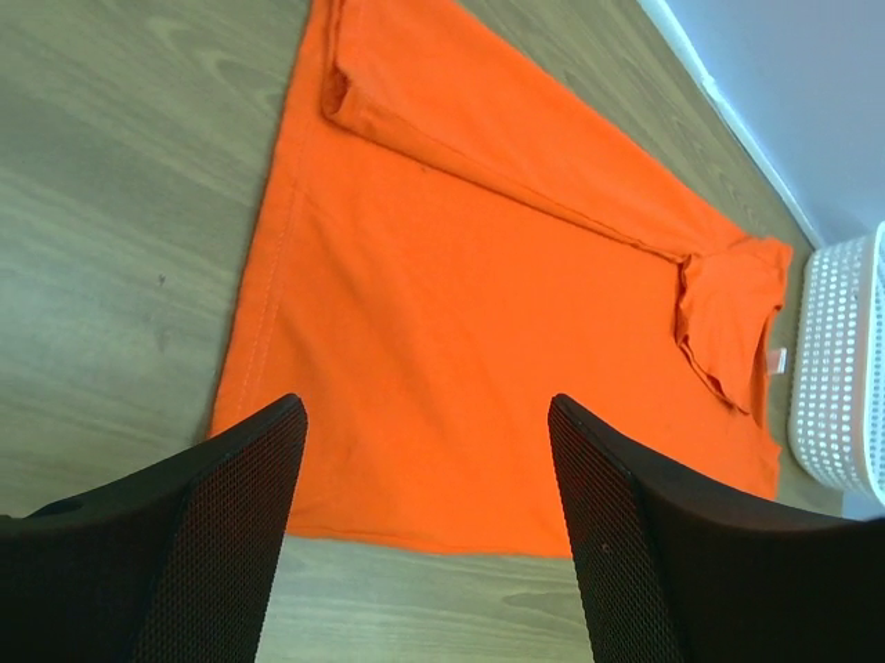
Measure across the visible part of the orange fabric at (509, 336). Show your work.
Physical span ≈ 33.6 cm
Edges: (481, 551), (544, 73)
Span in pixels = √((544 - 481)² + (551 - 73)²) = 482 px
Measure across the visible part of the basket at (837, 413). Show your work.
Physical span ≈ 30.8 cm
Edges: (836, 245), (836, 488)
Span in pixels = 488 - 245 = 243 px
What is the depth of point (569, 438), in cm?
12.7
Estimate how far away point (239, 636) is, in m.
0.10
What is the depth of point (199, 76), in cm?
24.6
